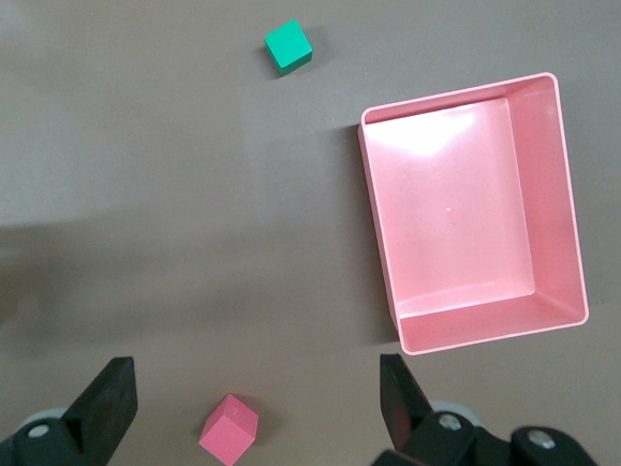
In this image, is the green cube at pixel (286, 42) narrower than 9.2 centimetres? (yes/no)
yes
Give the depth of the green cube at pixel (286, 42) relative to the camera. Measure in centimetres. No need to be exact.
Maybe 54 centimetres.
